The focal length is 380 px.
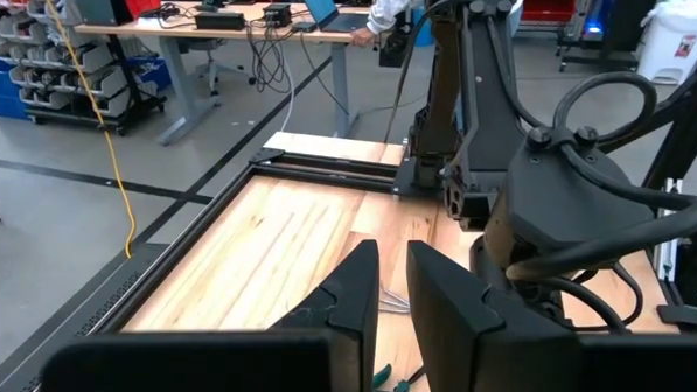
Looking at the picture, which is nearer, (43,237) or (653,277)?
(653,277)

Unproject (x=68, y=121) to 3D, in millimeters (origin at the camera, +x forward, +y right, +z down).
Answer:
(3181, -2331, -617)

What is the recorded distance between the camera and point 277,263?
2.011 feet

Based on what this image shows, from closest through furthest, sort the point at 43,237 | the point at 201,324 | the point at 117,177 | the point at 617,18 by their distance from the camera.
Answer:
the point at 201,324
the point at 43,237
the point at 117,177
the point at 617,18

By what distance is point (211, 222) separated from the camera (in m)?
0.700

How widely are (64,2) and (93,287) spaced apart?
1836 millimetres

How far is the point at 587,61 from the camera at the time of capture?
11.986 ft

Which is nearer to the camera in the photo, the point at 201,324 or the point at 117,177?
the point at 201,324

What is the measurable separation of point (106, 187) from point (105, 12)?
1075 millimetres

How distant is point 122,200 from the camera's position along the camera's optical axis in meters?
2.327

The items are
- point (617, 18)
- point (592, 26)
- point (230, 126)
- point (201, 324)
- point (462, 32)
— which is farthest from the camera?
point (592, 26)

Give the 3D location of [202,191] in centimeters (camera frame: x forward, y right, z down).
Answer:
(234.2, -89.4, -2.5)

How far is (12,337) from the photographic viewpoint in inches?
62.55

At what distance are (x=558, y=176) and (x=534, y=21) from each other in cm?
510.8

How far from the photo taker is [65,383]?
3.7 cm

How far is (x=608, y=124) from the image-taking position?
9.240 ft

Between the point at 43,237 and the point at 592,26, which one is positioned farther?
the point at 592,26

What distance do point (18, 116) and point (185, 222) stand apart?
2416 millimetres

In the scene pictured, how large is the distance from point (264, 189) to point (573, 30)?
435.9 cm

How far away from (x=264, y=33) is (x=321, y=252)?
177.8 centimetres

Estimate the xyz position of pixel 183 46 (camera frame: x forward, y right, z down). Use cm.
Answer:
(316.5, -136.9, -125.0)

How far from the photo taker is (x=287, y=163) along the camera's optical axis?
0.836 metres

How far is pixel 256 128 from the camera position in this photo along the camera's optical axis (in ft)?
9.687
